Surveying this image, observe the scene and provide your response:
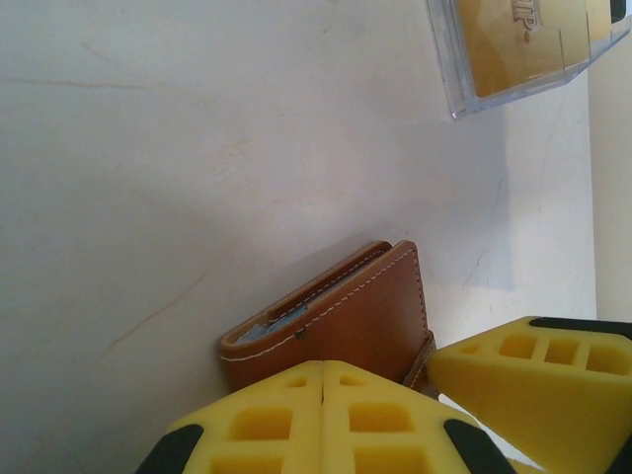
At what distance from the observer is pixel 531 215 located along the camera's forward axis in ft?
0.987

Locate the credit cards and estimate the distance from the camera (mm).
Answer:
(513, 39), 180 mm

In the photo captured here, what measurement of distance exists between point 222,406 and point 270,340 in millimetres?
20

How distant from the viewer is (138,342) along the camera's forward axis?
0.077 meters

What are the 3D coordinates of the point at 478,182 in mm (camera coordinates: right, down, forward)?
(91, -30, 217)

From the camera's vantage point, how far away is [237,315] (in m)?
0.095

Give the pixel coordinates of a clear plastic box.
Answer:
(464, 89)

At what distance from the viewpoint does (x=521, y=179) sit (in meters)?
0.283

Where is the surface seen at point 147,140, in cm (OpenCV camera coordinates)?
(-3.4, -2.0, 7.9)

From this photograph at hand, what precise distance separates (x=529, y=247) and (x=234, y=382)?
28.0 cm

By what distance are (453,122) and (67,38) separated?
169 millimetres

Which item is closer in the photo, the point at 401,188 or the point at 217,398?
the point at 217,398

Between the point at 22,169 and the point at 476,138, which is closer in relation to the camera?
the point at 22,169

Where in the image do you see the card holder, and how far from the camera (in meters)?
[365,316], 0.110 meters

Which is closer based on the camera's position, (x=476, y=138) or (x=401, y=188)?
(x=401, y=188)

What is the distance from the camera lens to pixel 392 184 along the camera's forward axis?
149mm

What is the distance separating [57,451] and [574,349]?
0.133 metres

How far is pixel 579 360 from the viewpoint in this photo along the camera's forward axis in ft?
0.364

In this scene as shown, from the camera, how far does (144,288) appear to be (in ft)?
0.256

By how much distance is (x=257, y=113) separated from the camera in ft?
0.328
